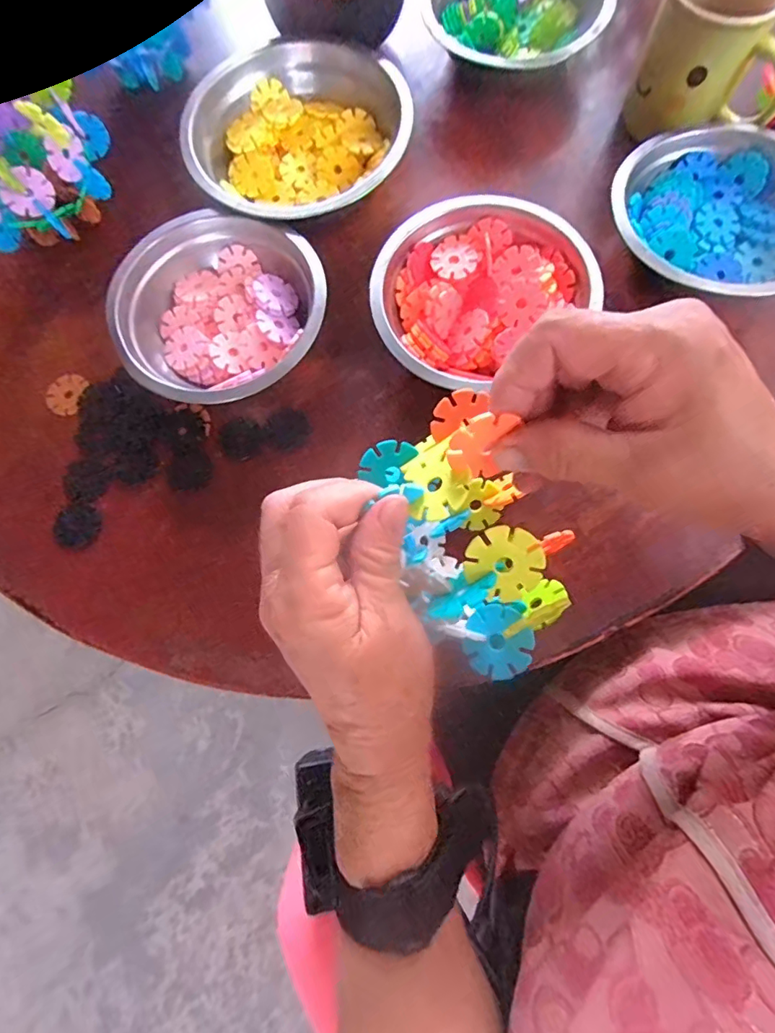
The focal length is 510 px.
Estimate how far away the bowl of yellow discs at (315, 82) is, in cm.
38.0
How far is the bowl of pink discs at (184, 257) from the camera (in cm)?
34.7
